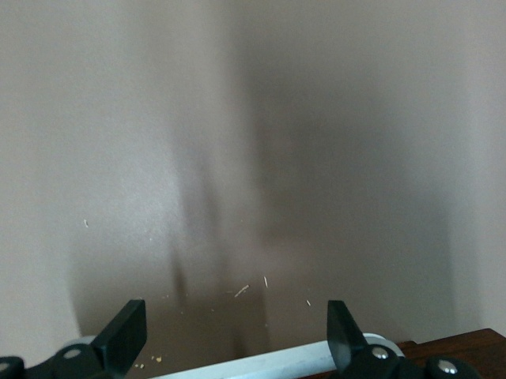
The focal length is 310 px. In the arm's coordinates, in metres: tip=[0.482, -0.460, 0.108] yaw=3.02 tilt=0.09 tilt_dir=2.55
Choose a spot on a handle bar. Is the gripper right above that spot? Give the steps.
Handle bar: at (261, 364)
Where the gripper would land: (233, 244)
Offset right in the image ≈ 0.013 m
Offset up in the image ≈ -0.030 m
Image right, in the arm's axes = (cos(yaw), sin(yaw)) = (cos(3.02), sin(3.02)) = (-0.993, 0.121)
Image up, in the arm's axes = (-sin(yaw), cos(yaw)) = (-0.121, -0.993)
Move = offset right × image right + offset up × image up = 0.013 × (-0.993, 0.121) + (-0.030) × (-0.121, -0.993) = (-0.009, 0.031) m
New position = tip + move = (0.482, -0.460) + (-0.009, 0.031) = (0.473, -0.429) m
Length of the move = √((-0.009)² + 0.031²) = 0.032 m
Lined up (within 0.02 m)? 0.032 ≥ 0.02, so no
